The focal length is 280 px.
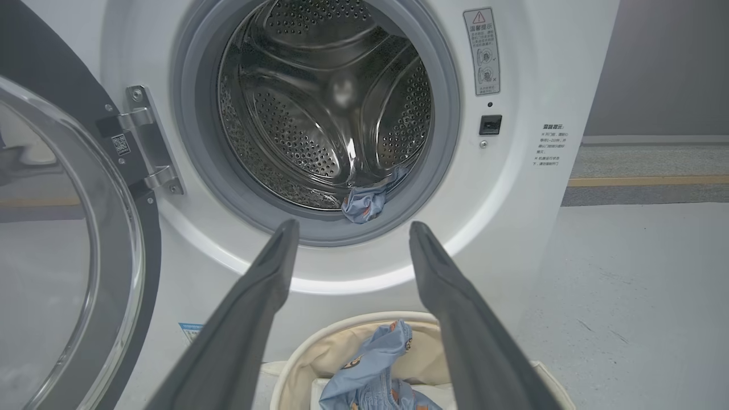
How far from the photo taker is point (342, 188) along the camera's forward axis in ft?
1.490

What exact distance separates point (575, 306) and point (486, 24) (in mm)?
714

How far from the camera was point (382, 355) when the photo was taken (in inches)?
13.86

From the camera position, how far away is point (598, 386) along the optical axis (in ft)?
1.635

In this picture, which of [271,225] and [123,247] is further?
[271,225]

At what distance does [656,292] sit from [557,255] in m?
0.236

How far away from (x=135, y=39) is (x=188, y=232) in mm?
243

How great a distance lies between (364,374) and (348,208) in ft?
0.721

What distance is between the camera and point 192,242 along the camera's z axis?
1.287 ft

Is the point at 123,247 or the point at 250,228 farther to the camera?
the point at 250,228

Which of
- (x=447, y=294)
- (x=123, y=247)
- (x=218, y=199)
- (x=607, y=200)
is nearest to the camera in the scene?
(x=447, y=294)

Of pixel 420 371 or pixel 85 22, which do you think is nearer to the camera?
pixel 85 22

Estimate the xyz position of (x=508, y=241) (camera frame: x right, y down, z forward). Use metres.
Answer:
(0.189, 0.056, 0.360)

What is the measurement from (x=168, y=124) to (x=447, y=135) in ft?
1.066

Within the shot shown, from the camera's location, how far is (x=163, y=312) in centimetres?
48.4

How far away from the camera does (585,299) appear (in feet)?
2.223

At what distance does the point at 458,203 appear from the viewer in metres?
0.358

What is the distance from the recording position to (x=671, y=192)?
101.6 cm

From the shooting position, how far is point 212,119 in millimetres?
357

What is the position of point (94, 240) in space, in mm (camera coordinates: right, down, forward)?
(-253, 40, 253)

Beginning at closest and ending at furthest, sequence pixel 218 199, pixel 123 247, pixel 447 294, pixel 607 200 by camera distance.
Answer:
1. pixel 447 294
2. pixel 123 247
3. pixel 218 199
4. pixel 607 200

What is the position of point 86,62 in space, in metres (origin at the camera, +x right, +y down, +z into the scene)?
(-0.288, -0.143, 0.274)

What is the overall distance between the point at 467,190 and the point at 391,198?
0.331 ft
